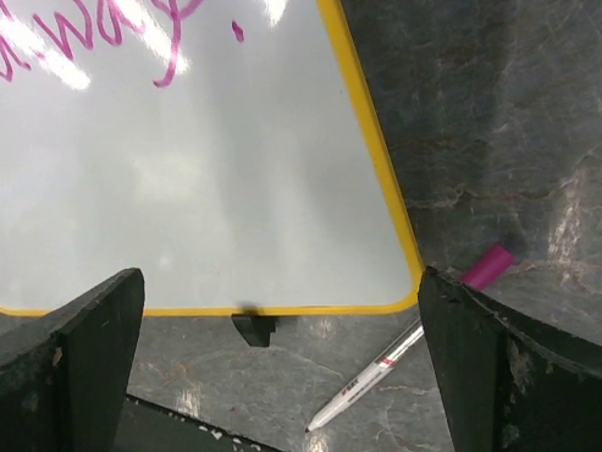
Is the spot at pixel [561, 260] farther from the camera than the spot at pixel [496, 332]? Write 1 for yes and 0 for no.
1

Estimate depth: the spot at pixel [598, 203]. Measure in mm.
222 millimeters.

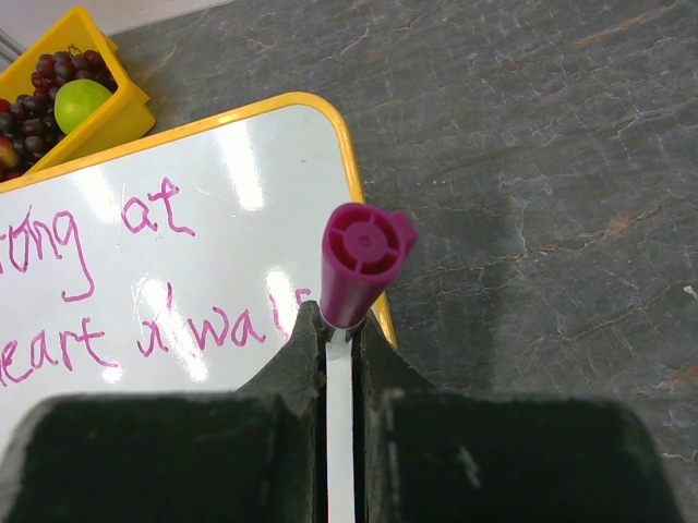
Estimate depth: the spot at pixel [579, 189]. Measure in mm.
308 millimeters.

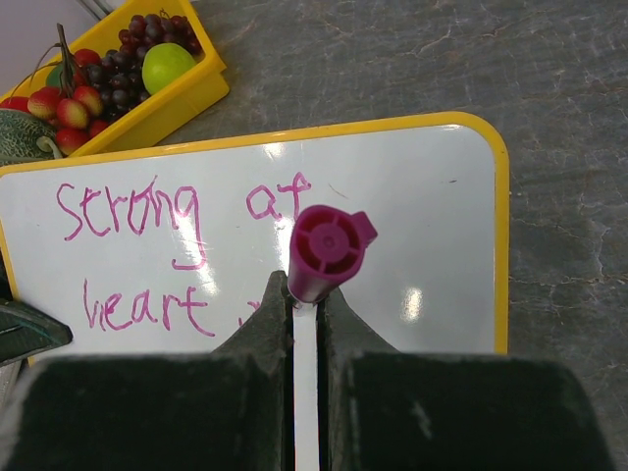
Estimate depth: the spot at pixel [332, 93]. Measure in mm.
442 millimeters.

